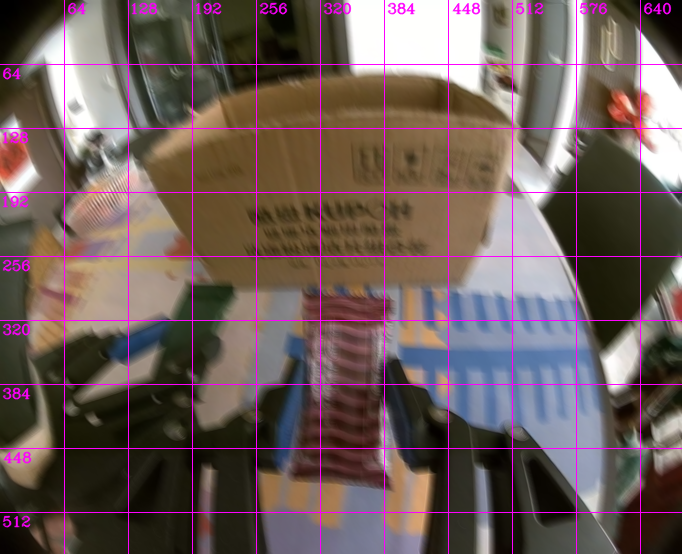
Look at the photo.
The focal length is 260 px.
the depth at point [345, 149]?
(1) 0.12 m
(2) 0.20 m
1
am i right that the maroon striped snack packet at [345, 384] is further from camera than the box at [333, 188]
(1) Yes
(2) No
2
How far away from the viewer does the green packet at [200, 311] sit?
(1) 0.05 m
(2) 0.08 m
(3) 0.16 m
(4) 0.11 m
3
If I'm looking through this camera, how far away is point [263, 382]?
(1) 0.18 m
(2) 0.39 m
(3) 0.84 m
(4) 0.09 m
1
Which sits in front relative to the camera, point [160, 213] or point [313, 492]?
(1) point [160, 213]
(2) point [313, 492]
2
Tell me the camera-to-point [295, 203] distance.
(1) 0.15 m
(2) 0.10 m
1
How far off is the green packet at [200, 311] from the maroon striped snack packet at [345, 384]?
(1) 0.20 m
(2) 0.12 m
2
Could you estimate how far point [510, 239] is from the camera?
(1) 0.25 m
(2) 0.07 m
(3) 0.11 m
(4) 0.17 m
1
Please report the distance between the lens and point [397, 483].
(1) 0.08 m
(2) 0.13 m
2
